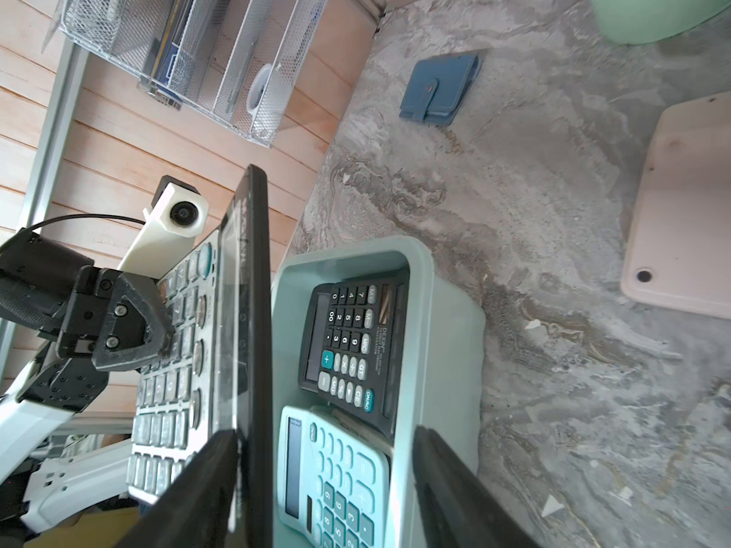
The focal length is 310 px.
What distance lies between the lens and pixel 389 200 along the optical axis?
1.555ft

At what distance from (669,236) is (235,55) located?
1.918 ft

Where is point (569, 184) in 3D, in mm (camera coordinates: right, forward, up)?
(184, 308, 78)

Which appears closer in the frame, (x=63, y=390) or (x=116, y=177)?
(x=63, y=390)

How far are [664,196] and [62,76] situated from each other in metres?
0.72

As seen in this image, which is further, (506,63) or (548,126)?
(506,63)

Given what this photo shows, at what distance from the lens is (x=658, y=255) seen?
248mm

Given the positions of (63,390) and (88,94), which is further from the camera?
(88,94)

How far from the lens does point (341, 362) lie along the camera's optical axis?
312mm

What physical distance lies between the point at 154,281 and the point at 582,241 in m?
0.35

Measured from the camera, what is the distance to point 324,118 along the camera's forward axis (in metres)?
0.67

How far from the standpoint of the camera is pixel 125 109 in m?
0.48

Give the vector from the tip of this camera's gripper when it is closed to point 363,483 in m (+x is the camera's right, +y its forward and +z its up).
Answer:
(0.008, 0.167, -0.116)

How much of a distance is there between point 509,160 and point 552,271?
0.411 ft

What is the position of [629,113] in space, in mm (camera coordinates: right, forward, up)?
(221, 289, 128)

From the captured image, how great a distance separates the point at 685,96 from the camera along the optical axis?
0.27m

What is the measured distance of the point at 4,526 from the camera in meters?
0.31

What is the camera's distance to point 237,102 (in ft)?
1.76

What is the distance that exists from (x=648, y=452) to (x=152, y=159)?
0.72 meters

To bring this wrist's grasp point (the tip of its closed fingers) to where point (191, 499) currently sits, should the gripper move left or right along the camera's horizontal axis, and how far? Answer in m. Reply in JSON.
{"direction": "left", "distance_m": 0.025}

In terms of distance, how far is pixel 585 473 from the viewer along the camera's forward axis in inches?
9.99

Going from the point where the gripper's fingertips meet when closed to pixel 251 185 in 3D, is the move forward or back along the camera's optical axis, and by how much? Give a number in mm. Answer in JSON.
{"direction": "forward", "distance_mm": 25}

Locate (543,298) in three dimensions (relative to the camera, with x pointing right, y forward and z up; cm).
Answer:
(15.8, 30.0, -2.1)

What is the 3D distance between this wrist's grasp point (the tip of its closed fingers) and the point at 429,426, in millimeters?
145

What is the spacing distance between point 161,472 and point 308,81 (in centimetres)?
67.6

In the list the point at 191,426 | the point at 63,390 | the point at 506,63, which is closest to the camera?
the point at 191,426

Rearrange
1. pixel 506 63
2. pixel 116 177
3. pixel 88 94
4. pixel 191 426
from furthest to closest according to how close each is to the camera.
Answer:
1. pixel 116 177
2. pixel 88 94
3. pixel 506 63
4. pixel 191 426
